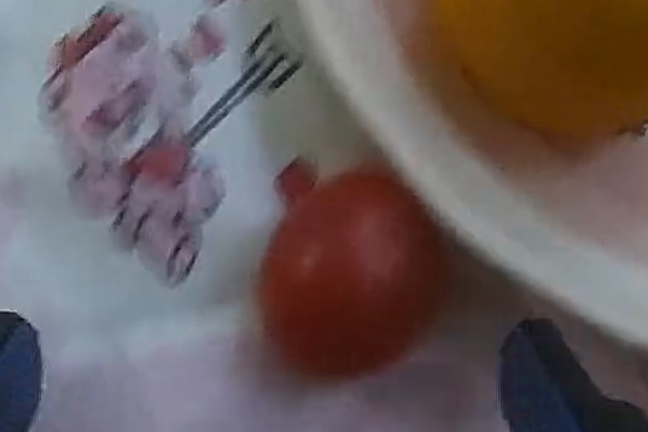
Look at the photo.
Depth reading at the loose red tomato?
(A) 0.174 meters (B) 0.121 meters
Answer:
B
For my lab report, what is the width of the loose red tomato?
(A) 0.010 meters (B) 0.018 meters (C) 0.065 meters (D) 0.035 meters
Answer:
D
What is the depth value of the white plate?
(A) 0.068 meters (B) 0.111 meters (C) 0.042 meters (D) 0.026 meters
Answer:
B
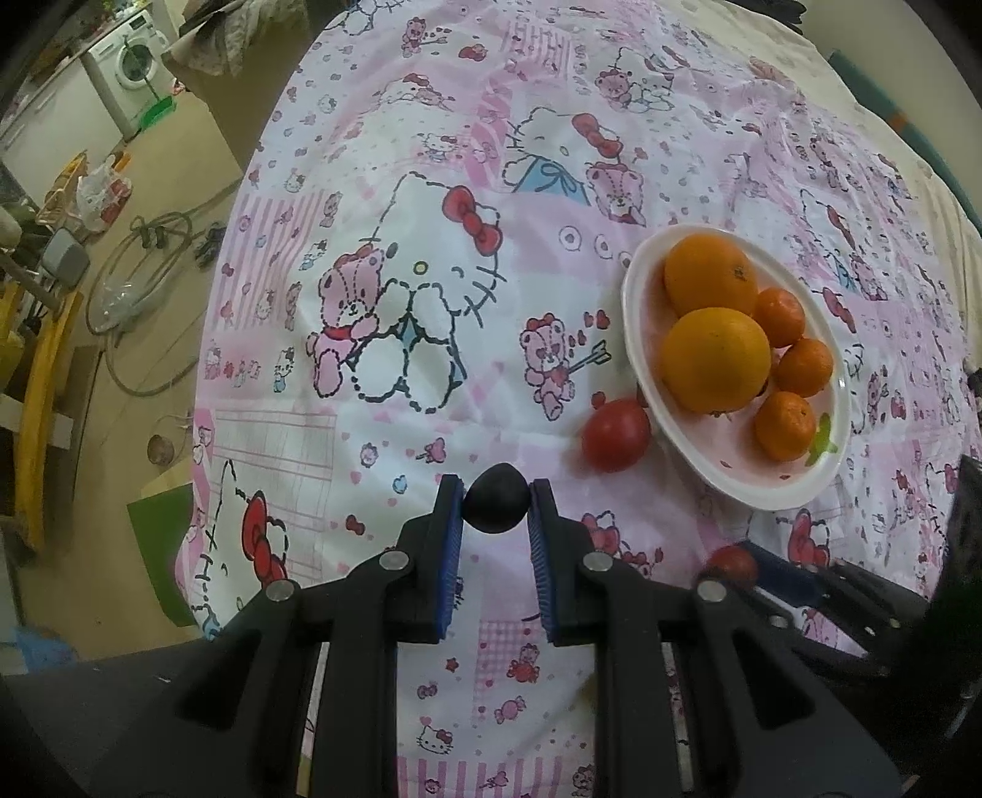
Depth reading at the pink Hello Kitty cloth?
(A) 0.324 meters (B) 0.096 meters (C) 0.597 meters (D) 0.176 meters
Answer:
D
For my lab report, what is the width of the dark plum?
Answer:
0.022 meters
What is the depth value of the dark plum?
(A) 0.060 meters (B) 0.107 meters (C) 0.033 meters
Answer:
B
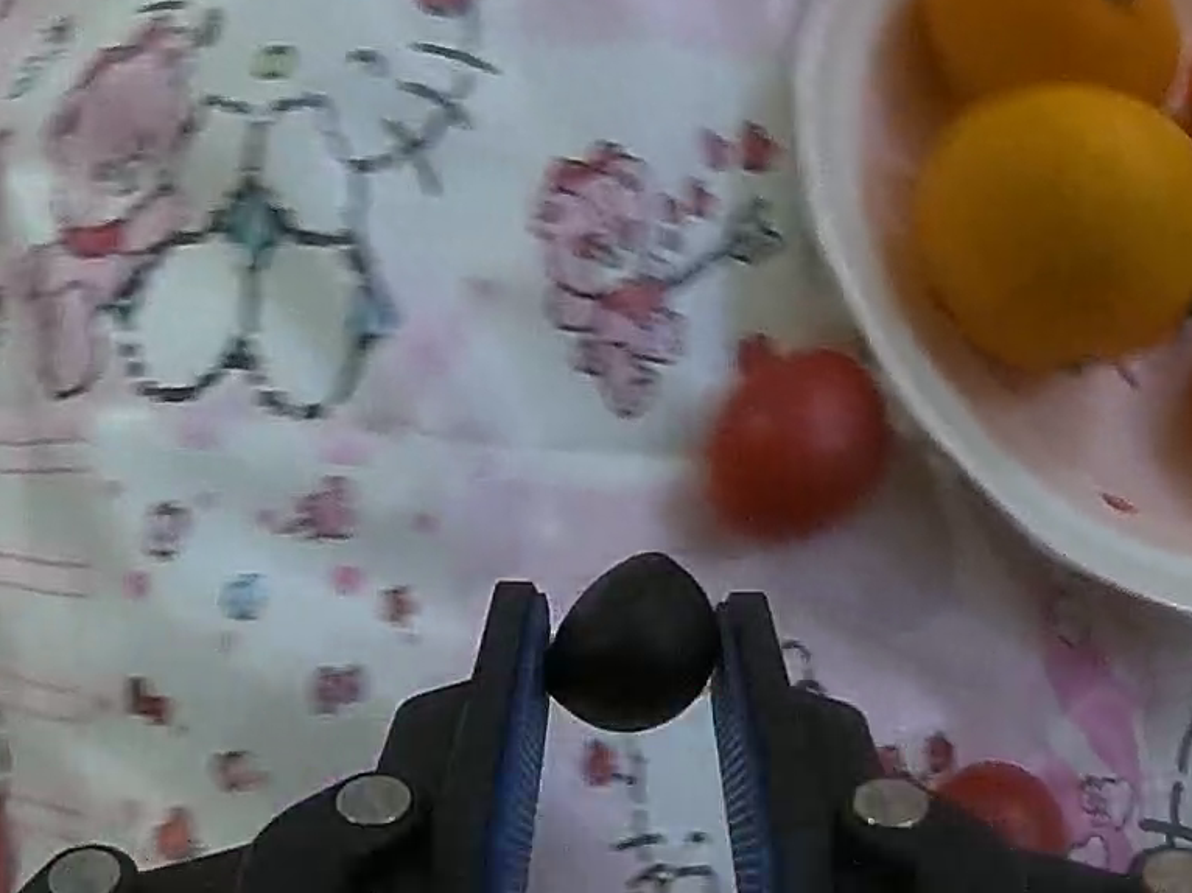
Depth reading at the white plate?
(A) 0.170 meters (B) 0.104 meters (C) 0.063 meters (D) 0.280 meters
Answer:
A
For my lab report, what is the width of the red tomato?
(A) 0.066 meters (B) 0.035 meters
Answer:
B
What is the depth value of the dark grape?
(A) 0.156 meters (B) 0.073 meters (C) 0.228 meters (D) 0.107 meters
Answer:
D
